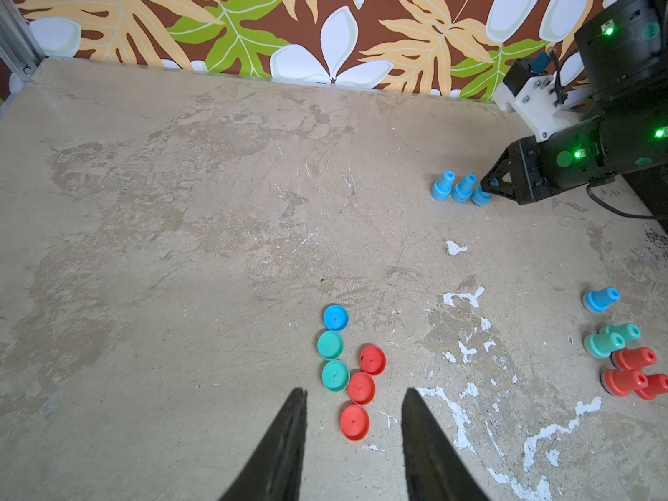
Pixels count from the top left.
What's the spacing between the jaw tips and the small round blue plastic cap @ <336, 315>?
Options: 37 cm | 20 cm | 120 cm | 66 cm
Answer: 20 cm
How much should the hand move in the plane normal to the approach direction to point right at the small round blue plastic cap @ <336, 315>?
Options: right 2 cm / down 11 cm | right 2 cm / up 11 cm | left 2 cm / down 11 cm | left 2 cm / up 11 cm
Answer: left 2 cm / down 11 cm
